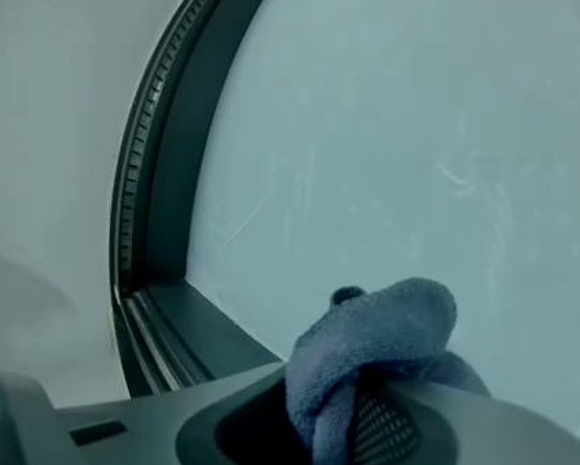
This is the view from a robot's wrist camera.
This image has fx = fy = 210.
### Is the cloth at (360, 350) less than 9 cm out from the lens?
Yes

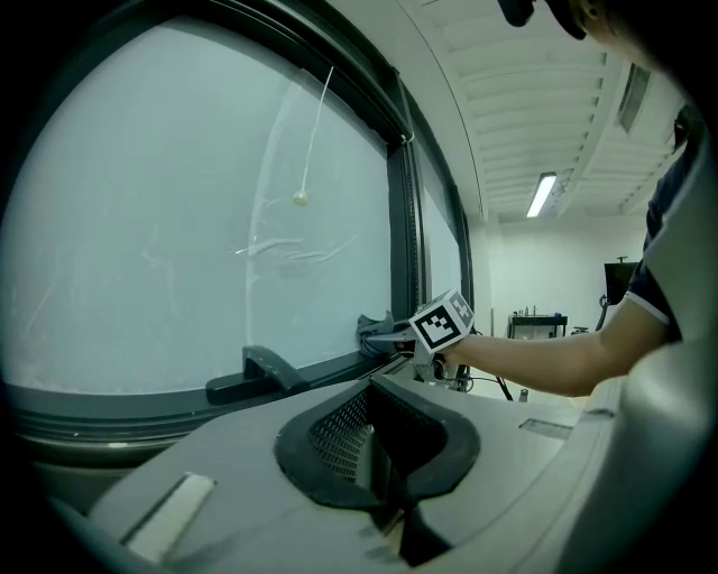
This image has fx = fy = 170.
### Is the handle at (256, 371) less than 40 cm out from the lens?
Yes

